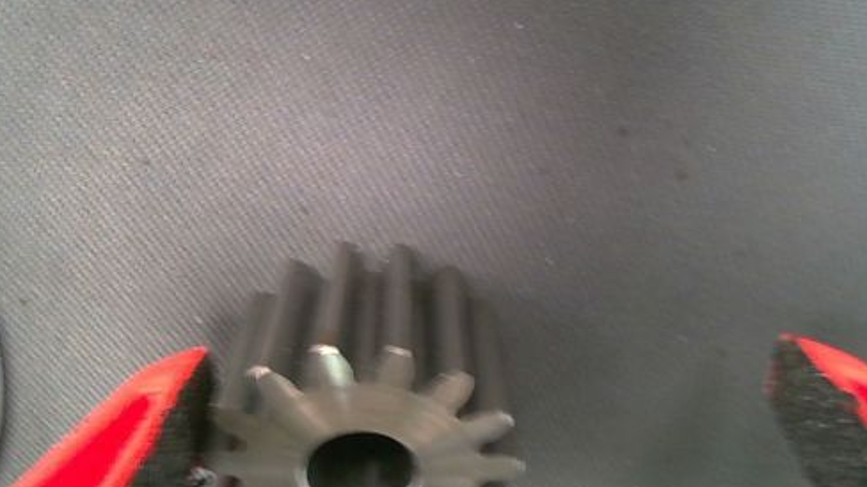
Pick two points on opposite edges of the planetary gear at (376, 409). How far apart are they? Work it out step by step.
Physical span ≈ 3.4 cm
Endpoints: (217, 400), (510, 418)
Apparent span = √((510 − 217)² + (418 − 400)²) = 294 px
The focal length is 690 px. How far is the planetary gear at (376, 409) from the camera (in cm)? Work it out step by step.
Depth = focal length × physical span ÷ apparent span = 690 × 3.4 ÷ 294 = 8.0 cm
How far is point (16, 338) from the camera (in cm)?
10.5
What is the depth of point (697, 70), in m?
0.092
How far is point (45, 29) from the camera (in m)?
0.084
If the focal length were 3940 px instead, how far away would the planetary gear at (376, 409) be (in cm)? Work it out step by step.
Depth = focal length × physical span ÷ apparent span = 3940 × 3.4 ÷ 294 = 45.6 cm
